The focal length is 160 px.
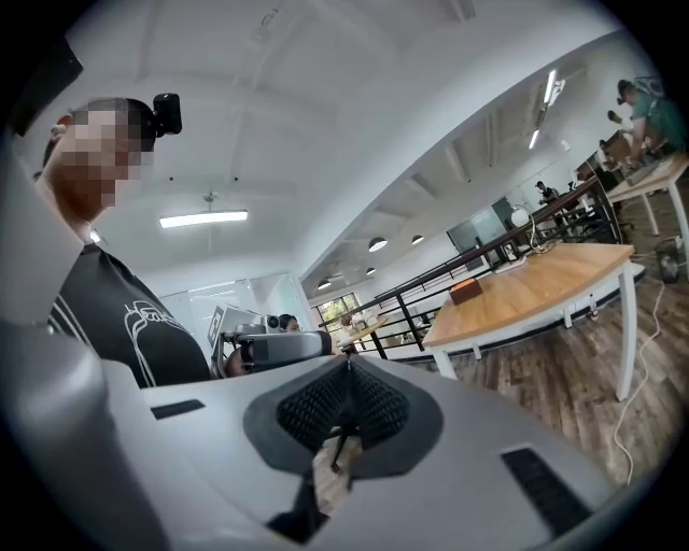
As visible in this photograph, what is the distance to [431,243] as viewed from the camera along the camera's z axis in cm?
708.1

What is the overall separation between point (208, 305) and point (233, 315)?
326.0 centimetres

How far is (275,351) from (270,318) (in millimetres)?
96

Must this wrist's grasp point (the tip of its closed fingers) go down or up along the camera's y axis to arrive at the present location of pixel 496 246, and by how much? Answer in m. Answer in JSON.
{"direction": "up", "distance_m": 0.325}

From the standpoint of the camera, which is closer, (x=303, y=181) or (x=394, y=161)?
(x=394, y=161)

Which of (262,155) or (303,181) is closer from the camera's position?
(262,155)

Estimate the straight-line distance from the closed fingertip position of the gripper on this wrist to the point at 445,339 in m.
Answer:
0.74

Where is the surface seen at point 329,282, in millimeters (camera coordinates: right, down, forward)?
(-670, 300, 6578)

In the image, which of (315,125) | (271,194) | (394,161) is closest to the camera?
(394,161)

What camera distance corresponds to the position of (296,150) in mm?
2377

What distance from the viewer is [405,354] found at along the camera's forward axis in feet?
6.90

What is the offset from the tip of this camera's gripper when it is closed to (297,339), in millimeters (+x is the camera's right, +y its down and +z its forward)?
(-40, 9, 40)

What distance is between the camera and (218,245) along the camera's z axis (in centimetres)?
284.8

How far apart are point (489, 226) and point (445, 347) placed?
7492mm

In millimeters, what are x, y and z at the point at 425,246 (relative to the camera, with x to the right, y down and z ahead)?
(3786, -1348, 7238)

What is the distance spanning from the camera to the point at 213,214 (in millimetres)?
1828

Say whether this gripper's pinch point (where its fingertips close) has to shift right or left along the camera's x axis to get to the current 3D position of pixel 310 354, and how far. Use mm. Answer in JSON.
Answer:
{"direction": "left", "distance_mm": 27}

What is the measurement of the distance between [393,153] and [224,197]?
2.97m

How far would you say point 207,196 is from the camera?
1488mm

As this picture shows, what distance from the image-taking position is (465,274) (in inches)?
242.73

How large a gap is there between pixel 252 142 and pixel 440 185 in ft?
19.68

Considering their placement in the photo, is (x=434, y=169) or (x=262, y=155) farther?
(x=434, y=169)

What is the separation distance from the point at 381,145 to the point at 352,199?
86.9 cm

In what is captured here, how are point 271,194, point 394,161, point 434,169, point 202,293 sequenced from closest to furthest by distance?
1. point 394,161
2. point 202,293
3. point 271,194
4. point 434,169

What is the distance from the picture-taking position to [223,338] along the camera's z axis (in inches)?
6.57

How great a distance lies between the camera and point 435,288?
6979 mm

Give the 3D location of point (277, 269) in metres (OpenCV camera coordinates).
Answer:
(-1.571, -0.127, 3.520)
